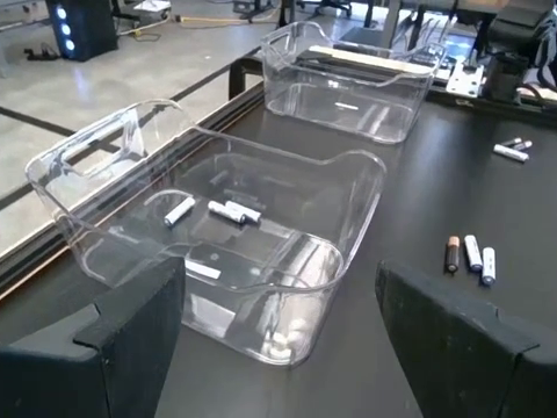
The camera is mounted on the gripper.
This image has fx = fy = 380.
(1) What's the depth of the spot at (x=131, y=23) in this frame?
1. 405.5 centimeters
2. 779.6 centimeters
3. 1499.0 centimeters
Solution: 1.
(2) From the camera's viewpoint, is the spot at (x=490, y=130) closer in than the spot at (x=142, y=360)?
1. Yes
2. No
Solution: 2.
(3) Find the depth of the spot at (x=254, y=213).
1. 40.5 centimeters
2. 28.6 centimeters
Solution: 1.
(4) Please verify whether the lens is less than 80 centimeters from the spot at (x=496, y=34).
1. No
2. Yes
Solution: 2.
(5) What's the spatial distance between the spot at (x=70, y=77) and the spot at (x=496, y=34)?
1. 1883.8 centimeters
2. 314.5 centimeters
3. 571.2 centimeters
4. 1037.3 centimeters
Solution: 2.
